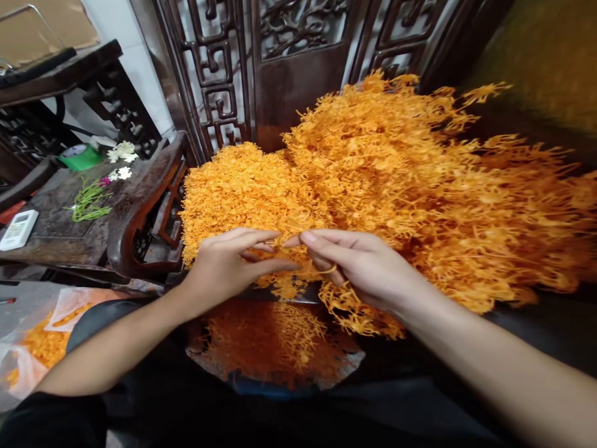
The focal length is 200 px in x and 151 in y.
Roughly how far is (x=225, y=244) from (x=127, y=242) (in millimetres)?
172

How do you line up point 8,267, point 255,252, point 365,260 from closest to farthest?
1. point 365,260
2. point 255,252
3. point 8,267

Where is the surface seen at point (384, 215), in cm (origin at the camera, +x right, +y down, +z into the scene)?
(11.6, -1.7, 39.3)

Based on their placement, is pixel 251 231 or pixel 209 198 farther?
pixel 209 198

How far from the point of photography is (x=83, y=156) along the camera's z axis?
398 millimetres

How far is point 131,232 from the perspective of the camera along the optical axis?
245 millimetres

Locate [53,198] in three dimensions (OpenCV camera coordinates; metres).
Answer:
(-0.591, -0.090, 0.326)

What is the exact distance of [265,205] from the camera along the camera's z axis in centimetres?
44.7

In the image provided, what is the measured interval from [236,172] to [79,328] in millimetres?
479

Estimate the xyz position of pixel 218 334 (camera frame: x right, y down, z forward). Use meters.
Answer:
(-0.210, 0.420, 0.544)

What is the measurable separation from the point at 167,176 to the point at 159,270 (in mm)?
266

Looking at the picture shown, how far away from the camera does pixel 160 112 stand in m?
0.506

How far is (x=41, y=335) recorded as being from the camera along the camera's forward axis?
310mm

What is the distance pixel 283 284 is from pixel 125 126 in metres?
0.563

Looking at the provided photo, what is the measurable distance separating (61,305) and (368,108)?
93.0cm

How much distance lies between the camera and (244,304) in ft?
1.661

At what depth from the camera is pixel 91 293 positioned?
41.9cm

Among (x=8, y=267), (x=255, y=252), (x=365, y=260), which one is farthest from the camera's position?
(x=8, y=267)

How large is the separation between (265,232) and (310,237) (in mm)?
48

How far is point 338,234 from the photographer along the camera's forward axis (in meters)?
0.259

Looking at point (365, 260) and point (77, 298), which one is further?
point (77, 298)

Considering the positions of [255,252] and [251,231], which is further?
[255,252]

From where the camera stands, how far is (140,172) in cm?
40.5
